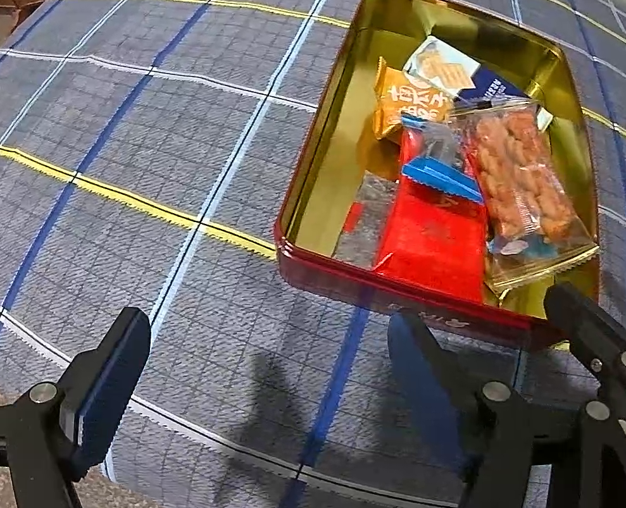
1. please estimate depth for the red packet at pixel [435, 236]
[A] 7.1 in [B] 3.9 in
[A] 7.1 in
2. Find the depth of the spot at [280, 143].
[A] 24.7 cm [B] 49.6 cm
[A] 24.7 cm
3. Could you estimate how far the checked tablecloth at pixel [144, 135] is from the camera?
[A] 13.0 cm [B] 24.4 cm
[B] 24.4 cm
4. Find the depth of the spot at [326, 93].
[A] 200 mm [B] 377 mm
[A] 200 mm
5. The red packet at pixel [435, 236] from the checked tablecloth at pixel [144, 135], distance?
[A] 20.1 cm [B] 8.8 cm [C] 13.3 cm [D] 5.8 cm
[A] 20.1 cm
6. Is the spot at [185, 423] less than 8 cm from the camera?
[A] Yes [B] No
[B] No
